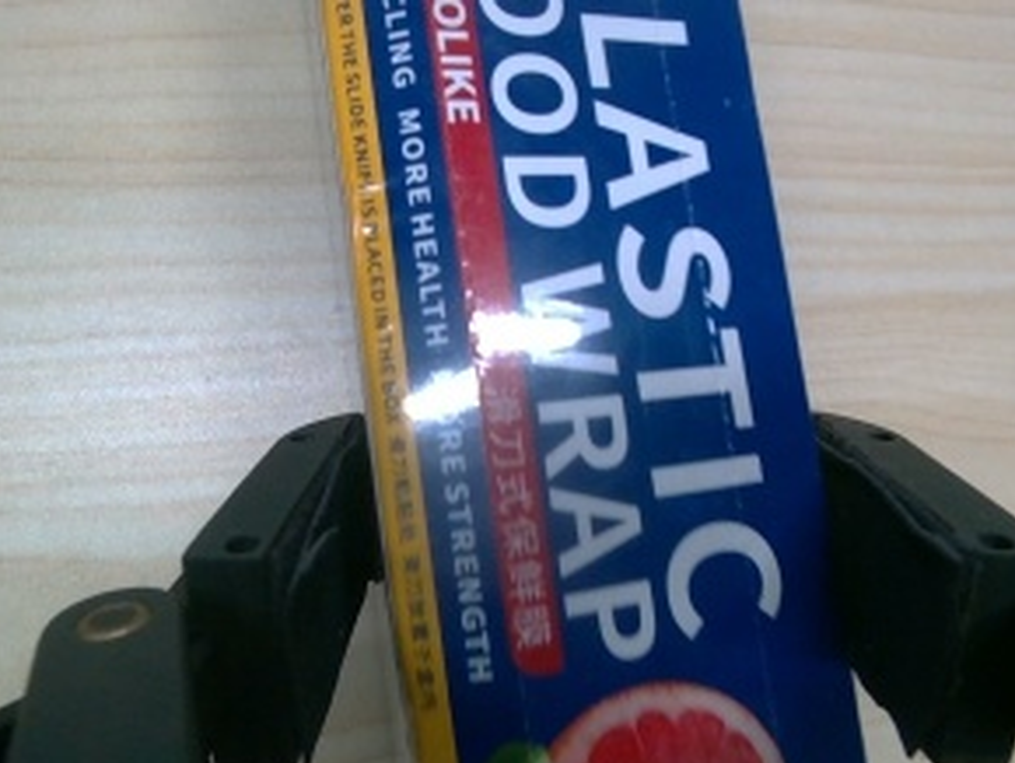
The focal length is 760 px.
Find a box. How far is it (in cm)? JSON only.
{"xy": [628, 677], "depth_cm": 7.3}
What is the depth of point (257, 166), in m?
0.131
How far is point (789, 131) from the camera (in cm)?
15.1
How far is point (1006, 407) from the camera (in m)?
0.155
